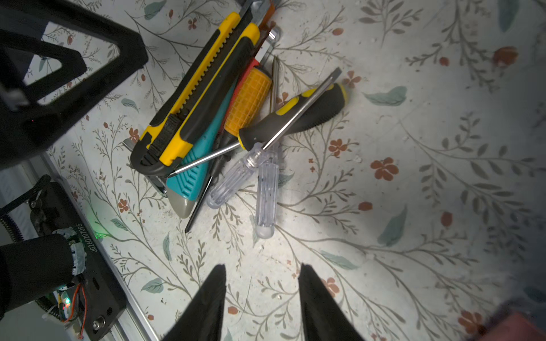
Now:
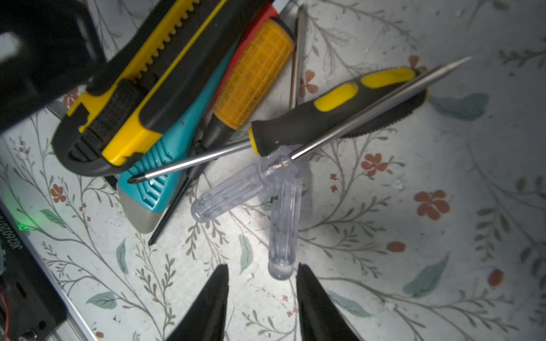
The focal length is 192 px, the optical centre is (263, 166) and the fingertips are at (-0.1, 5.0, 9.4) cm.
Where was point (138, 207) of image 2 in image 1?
[179, 198]
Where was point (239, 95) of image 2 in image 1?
[239, 114]
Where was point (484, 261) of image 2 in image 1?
[434, 207]
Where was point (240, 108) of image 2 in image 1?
[241, 123]
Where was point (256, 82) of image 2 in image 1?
[249, 105]
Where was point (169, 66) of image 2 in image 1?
[195, 103]
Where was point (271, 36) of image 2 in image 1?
[254, 77]
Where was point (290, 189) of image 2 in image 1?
[266, 171]
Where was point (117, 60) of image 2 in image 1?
[166, 105]
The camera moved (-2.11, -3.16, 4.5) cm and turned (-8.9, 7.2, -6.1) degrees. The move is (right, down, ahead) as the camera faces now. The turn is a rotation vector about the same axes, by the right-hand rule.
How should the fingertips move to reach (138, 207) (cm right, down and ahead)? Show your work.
Match in image 1: (179, 198)
Lens distortion: small
Without the rotation = (179, 198) rotated by (8.9, -7.2, 6.1) degrees = (148, 158)
Parallax in y = 158 − 207 = -49 px
Pixels from centre = 158 − 166 = -8 px
Depth = (focal length × move down − pixels from centre × move ahead) ÷ parallax = (192 × (-3.16) − (-8) × 4.5) ÷ (-49) = (-606.72 − (-36)) ÷ (-49) = -570.72 ÷ (-49) = 11.6 cm
Right of the camera ≈ -7.5 cm
Down from the camera ≈ 2.3 cm
Offset = (right, down, depth) − fingertips = (-7.5, 2.3, 11.6) − (-0.1, 5.0, 9.4) = (-7.4, -2.7, 2.2) cm
Between the fingers? no
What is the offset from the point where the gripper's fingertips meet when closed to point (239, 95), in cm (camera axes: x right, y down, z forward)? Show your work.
Match in image 1: (239, 114)
Lens distortion: small
Without the rotation = (239, 114) rotated by (8.9, -7.2, 6.1) degrees = (220, 75)
Parallax in y = 75 − 95 = -20 px
Pixels from centre = 75 − 166 = -91 px
Depth = (focal length × move down − pixels from centre × move ahead) ÷ parallax = (192 × (-3.16) − (-91) × 4.5) ÷ (-20) = (-606.72 − (-409.5)) ÷ (-20) = -197.22 ÷ (-20) = 9.9 cm
Right of the camera ≈ -1.2 cm
Down from the camera ≈ -3.4 cm
Offset = (right, down, depth) − fingertips = (-1.2, -3.4, 9.9) − (-0.1, 5.0, 9.4) = (-1.1, -8.4, 0.5) cm
Between the fingers? no
